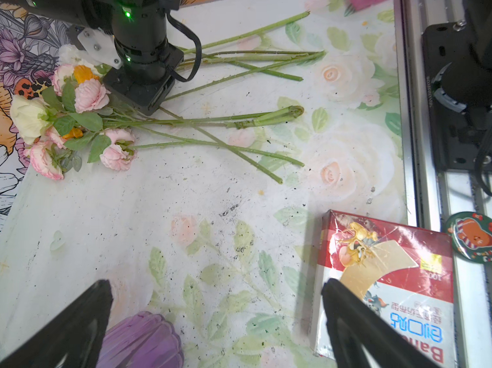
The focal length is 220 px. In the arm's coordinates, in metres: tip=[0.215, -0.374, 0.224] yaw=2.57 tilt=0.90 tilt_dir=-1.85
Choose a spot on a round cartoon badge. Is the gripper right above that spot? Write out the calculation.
Round cartoon badge: pixel (474, 238)
Going straight down, the gripper lands at: (271, 273)
Gap right in the image ~ 0.210 m
Gap up in the image ~ 0.032 m
Image right, in the arm's axes = (cos(yaw), sin(yaw)) = (cos(2.57), sin(2.57)) = (-0.841, 0.541)
Image up, in the arm's axes = (-sin(yaw), cos(yaw)) = (-0.541, -0.841)
Move = gap right * image right + gap up * image up = 0.210 * (-0.841, 0.541) + 0.032 * (-0.541, -0.841) = (-0.194, 0.087) m
Target = tip + move = (0.215, -0.374) + (-0.194, 0.087) = (0.021, -0.287) m
Distance to move = sqrt((-0.194)**2 + 0.087**2) = 0.213 m
Lined up (within 0.02 m)? 0.213 >= 0.02, so no
